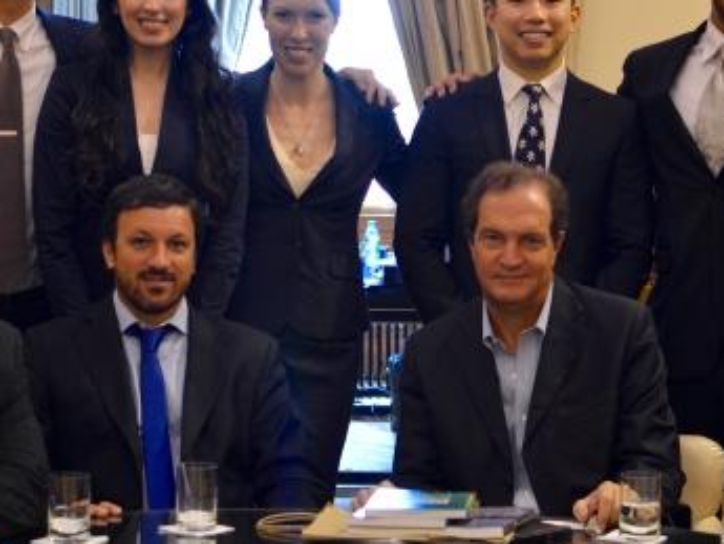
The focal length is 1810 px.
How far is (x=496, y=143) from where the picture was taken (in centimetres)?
397

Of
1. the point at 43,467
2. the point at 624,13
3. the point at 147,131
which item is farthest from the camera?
the point at 624,13

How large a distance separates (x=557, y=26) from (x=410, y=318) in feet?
4.72

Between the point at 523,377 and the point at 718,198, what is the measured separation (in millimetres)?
807

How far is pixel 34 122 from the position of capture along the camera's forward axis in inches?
155

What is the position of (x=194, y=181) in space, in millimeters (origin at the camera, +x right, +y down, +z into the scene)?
(-353, -190, 3799)

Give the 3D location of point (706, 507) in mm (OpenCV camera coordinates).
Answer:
(630, 429, 3361)

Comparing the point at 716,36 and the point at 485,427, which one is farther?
the point at 716,36

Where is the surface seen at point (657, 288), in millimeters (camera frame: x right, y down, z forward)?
(656, 36, 4040)

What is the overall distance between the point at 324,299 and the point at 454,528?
1.28 meters

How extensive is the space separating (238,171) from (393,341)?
160 cm

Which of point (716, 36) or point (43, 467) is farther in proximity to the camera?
point (716, 36)

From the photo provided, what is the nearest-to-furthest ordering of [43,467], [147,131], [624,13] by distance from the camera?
[43,467] < [147,131] < [624,13]

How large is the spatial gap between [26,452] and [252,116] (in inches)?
49.4

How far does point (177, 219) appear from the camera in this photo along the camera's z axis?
11.0 feet

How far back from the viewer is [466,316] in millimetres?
3392

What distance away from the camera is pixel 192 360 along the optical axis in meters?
3.34

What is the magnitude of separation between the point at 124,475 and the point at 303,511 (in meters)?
0.53

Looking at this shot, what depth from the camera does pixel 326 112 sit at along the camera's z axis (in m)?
4.01

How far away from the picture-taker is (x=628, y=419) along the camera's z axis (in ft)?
10.9

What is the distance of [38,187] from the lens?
3793 millimetres

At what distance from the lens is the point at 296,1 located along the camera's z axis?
12.6 ft
